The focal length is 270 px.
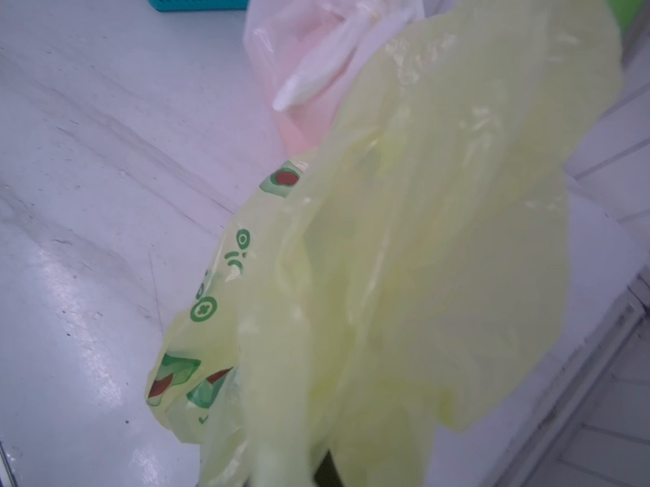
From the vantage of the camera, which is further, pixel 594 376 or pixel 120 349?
pixel 594 376

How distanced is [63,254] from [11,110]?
0.19 m

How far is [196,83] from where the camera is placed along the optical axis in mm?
347

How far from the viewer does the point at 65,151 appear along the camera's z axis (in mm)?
276

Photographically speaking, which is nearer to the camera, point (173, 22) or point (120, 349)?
point (120, 349)

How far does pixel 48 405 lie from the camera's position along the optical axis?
0.686ft

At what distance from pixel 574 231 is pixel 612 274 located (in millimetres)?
67

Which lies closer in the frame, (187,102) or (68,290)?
(68,290)

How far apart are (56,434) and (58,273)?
5.30 inches

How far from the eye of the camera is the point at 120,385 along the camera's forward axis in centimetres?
22.8

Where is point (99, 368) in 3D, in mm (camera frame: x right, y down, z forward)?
(-209, 108, 228)

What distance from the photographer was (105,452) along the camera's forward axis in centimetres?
21.1

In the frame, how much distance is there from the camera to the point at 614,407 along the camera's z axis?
339 mm

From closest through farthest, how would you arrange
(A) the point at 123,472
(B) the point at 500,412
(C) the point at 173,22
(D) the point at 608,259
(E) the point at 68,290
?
(A) the point at 123,472, (E) the point at 68,290, (B) the point at 500,412, (C) the point at 173,22, (D) the point at 608,259

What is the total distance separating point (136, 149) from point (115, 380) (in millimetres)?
236

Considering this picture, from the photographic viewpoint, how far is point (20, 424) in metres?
0.20

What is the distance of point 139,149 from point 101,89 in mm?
98

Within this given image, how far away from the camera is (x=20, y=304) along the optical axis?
22.4cm

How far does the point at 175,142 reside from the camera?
1.031 ft

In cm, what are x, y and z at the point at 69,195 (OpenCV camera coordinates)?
(-28.0, -5.0, 26.4)

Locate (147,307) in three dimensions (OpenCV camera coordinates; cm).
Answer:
(-17.9, 5.9, 25.3)

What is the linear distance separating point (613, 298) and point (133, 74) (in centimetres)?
68.3

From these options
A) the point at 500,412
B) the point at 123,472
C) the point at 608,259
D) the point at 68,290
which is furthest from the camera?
the point at 608,259
